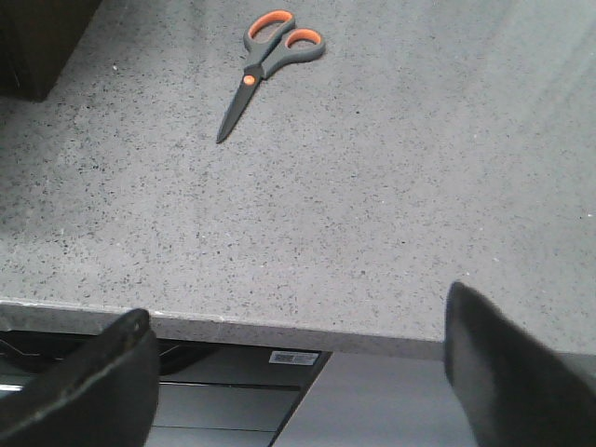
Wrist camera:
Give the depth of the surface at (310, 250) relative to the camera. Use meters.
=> 0.331m
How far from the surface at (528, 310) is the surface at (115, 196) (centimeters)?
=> 30.8cm
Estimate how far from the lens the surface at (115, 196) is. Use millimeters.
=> 329mm
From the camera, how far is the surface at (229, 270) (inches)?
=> 12.2in
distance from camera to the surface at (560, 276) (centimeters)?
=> 35.6cm
